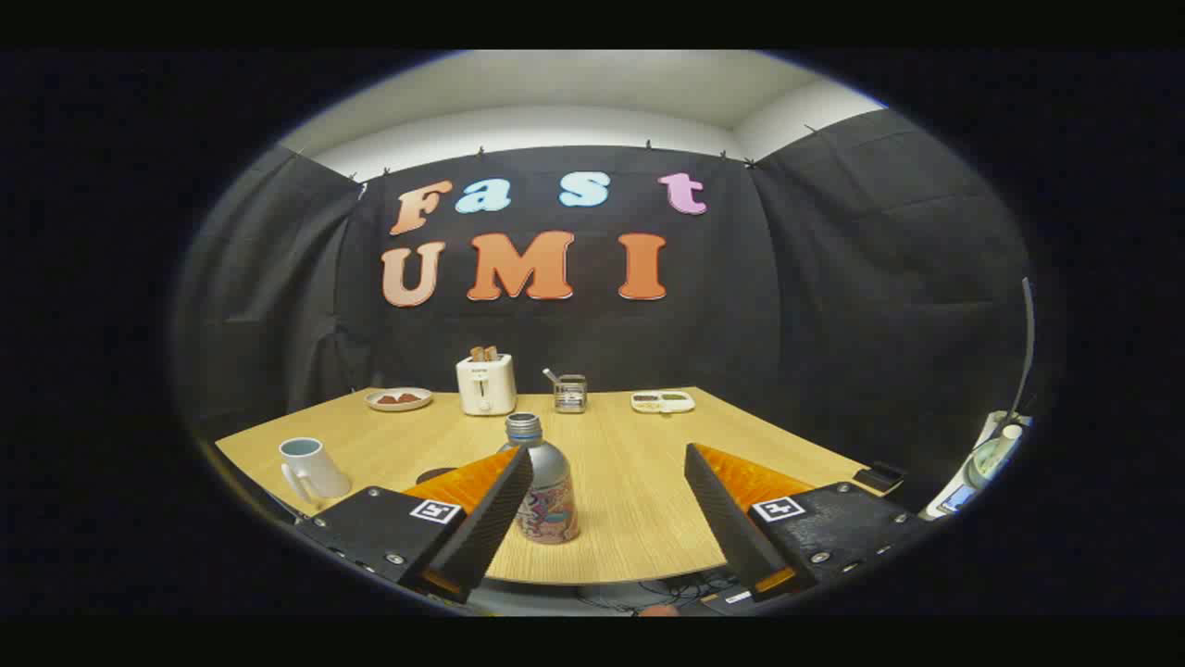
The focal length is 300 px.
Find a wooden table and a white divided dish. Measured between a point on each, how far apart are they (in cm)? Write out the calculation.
Wooden table: pixel (640, 482), depth ≈ 38.0 cm
White divided dish: pixel (664, 401), depth ≈ 74.7 cm
Offset in the image plane ≈ 11.8 cm
Depth offset = 74.7 − 38.0 = 36.7 cm
Straight-line distance = √(offset in the image plane² + depth offset²) = √(11.8² + 36.7²) = 38.6 cm
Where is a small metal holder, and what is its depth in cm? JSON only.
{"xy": [568, 394], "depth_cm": 72.6}
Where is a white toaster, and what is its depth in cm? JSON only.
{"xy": [486, 383], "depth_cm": 68.5}
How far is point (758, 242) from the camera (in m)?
0.98
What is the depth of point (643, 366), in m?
1.01
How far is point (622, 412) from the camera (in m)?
0.73
